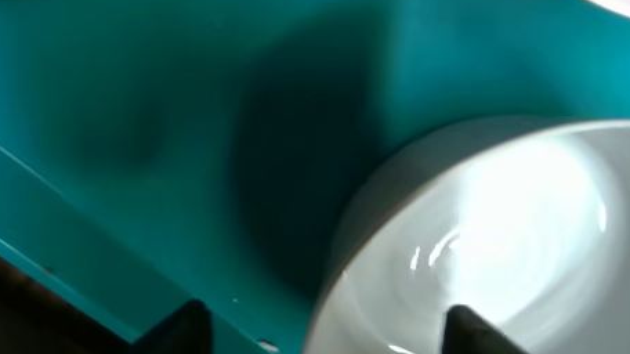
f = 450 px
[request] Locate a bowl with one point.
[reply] (535, 260)
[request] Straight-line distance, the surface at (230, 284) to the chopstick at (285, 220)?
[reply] I can't find the chopstick in this picture.
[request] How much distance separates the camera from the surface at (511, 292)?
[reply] 150 millimetres
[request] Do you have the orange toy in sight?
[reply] no
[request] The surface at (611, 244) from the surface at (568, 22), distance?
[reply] 71 millimetres
